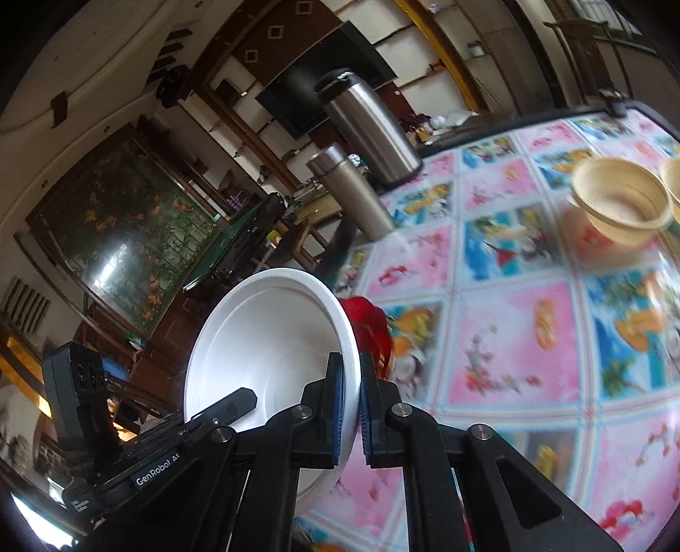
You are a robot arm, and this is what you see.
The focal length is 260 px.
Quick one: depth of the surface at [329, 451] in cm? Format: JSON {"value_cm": 6.7}
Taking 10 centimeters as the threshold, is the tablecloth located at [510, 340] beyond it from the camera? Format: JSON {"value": true}
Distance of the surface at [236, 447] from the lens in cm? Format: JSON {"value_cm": 6.5}
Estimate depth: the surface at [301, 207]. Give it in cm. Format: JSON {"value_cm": 202.2}
